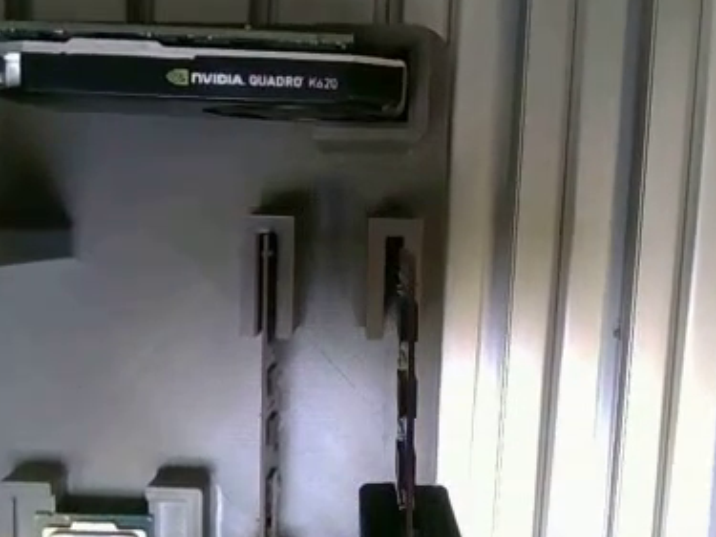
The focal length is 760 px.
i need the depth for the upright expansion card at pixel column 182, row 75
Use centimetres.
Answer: 16.1 cm
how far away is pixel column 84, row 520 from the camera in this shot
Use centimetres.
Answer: 23.2 cm
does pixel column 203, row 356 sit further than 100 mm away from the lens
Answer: yep
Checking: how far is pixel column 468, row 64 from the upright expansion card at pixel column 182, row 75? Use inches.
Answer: 4.2 in
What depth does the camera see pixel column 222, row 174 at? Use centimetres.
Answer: 23.3 cm
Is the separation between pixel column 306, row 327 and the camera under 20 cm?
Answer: nope
